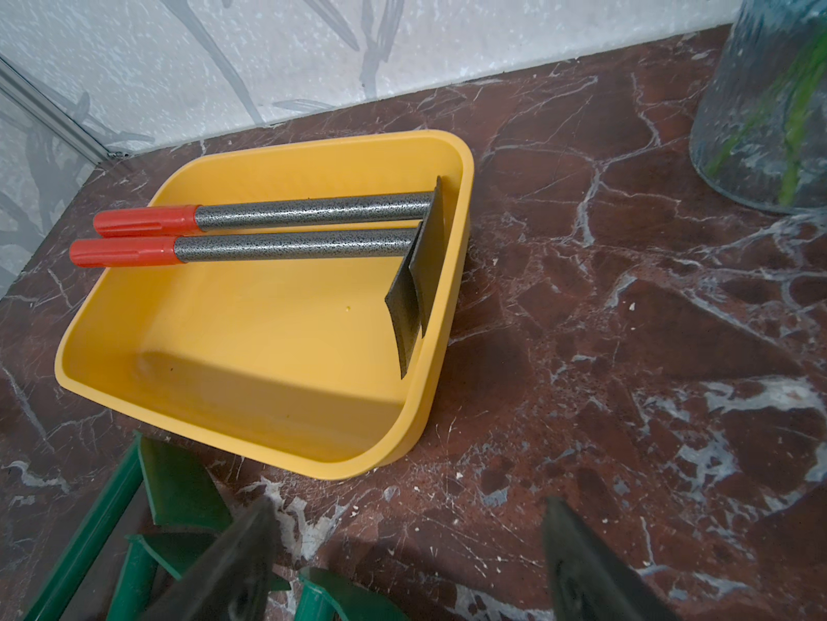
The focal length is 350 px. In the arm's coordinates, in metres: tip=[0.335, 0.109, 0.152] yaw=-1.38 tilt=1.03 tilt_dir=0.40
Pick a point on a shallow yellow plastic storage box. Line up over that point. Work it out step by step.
Shallow yellow plastic storage box: pixel (246, 354)
Where the gripper would land: (485, 524)
Gap right in the image ~ -0.210 m
Gap up in the image ~ 0.130 m
Image right, in the arm's axes = (cos(yaw), sin(yaw)) = (cos(-1.38), sin(-1.38)) = (0.190, -0.982)
Image up, in the arm's axes = (-sin(yaw), cos(yaw)) = (0.982, 0.190)
Move = gap right * image right + gap up * image up = -0.210 * (0.190, -0.982) + 0.130 * (0.982, 0.190) = (0.088, 0.231) m
Goal = tip + move = (0.335, 0.109) + (0.088, 0.231) = (0.423, 0.340) m
Distance to move = sqrt(0.088**2 + 0.231**2) = 0.247 m
Lined up before moving (within 0.02 m)? 0.247 >= 0.02, so no
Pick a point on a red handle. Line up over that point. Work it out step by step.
Red handle: pixel (150, 221)
Where the gripper would land: (485, 524)
Gap right in the image ~ -0.276 m
Gap up in the image ~ 0.230 m
Image right, in the arm's axes = (cos(yaw), sin(yaw)) = (cos(-1.38), sin(-1.38)) = (0.190, -0.982)
Image up, in the arm's axes = (-sin(yaw), cos(yaw)) = (0.982, 0.190)
Move = gap right * image right + gap up * image up = -0.276 * (0.190, -0.982) + 0.230 * (0.982, 0.190) = (0.173, 0.315) m
Goal = tip + move = (0.335, 0.109) + (0.173, 0.315) = (0.508, 0.424) m
Distance to move = sqrt(0.173**2 + 0.315**2) = 0.359 m
Lined up before moving (within 0.02 m)? 0.359 >= 0.02, so no
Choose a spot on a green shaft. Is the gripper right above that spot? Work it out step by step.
Green shaft: pixel (94, 529)
Where the gripper would land: (485, 524)
Gap right in the image ~ -0.307 m
Gap up in the image ~ -0.005 m
Image right, in the arm's axes = (cos(yaw), sin(yaw)) = (cos(-1.38), sin(-1.38)) = (0.190, -0.982)
Image up, in the arm's axes = (-sin(yaw), cos(yaw)) = (0.982, 0.190)
Move = gap right * image right + gap up * image up = -0.307 * (0.190, -0.982) + (-0.005) * (0.982, 0.190) = (-0.063, 0.301) m
Goal = tip + move = (0.335, 0.109) + (-0.063, 0.301) = (0.272, 0.410) m
Distance to move = sqrt((-0.063)**2 + 0.301**2) = 0.308 m
Lined up (within 0.02 m)? 0.308 >= 0.02, so no
